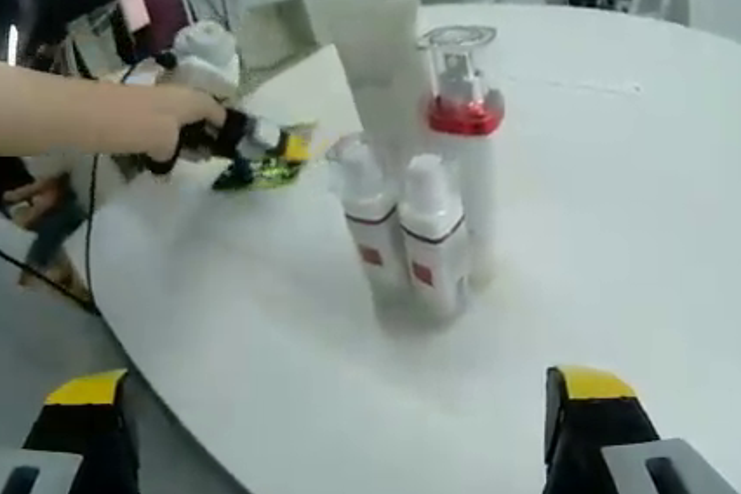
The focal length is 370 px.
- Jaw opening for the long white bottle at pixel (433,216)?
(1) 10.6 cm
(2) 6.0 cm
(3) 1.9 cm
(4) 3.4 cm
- (4) 3.4 cm
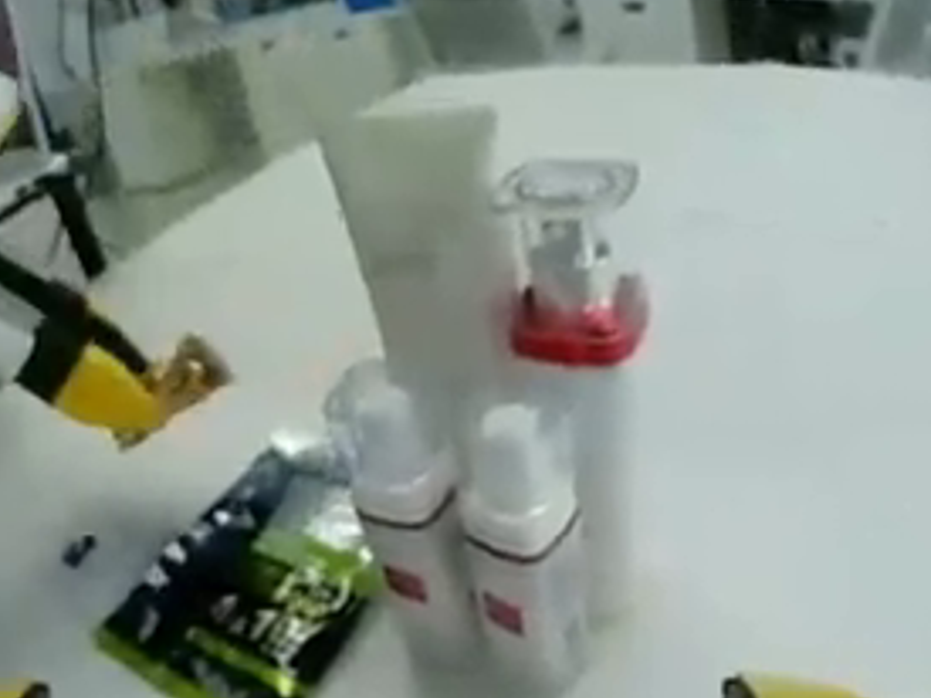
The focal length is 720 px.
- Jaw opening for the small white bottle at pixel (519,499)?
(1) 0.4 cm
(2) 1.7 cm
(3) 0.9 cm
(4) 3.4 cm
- (4) 3.4 cm
